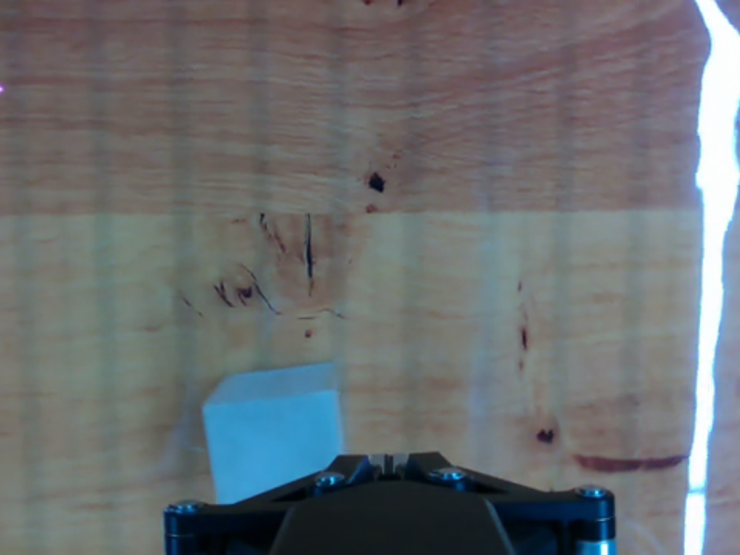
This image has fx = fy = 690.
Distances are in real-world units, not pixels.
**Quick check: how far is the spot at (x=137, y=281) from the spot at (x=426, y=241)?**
about 0.151m

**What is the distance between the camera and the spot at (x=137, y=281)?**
about 0.366m

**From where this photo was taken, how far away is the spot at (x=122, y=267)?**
about 0.365m

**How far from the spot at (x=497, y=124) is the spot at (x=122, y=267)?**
about 0.208m

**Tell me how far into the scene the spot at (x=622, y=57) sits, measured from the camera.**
about 0.364m

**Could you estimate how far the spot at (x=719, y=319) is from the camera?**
about 0.378m

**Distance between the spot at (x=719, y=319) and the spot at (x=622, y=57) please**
about 0.151m

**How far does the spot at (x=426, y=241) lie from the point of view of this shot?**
about 0.368m

